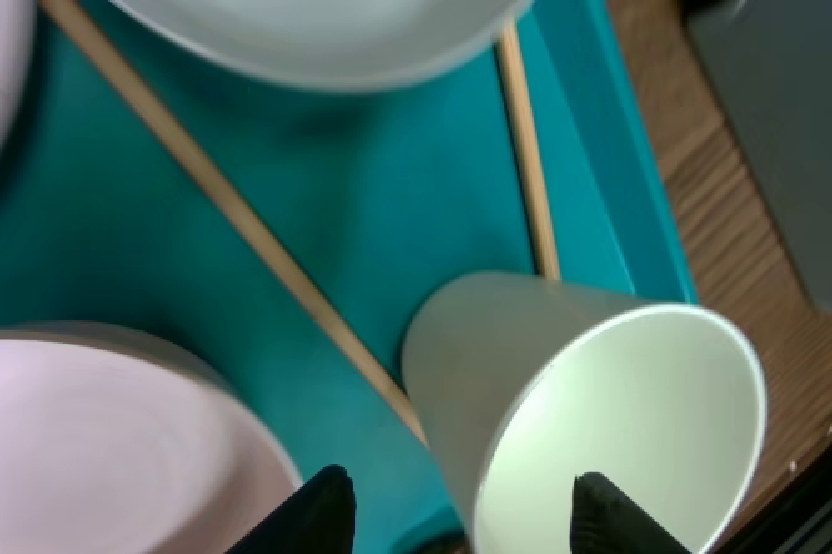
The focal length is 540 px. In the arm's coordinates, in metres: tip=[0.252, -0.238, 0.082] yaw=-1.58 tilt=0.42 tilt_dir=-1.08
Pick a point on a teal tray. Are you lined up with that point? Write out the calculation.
Teal tray: at (90, 239)
Where the gripper would land: (448, 475)
Gap right in the picture: about -0.069 m
Gap up in the picture: about 0.035 m
Picture right, in the arm's axes = (cos(yaw), sin(yaw)) = (cos(-1.58), sin(-1.58)) = (-0.009, -1.000)
Picture up, in the arm's axes = (-sin(yaw), cos(yaw)) = (1.000, -0.009)
Move = gap right * picture right + gap up * picture up = -0.069 * (-0.009, -1.000) + 0.035 * (1.000, -0.009) = (0.036, 0.069) m
Goal = tip + move = (0.252, -0.238) + (0.036, 0.069) = (0.288, -0.169) m
Length of the move = sqrt(0.036^2 + 0.069^2) = 0.078 m
Lined up (within 0.02 m)? 0.078 >= 0.02, so no
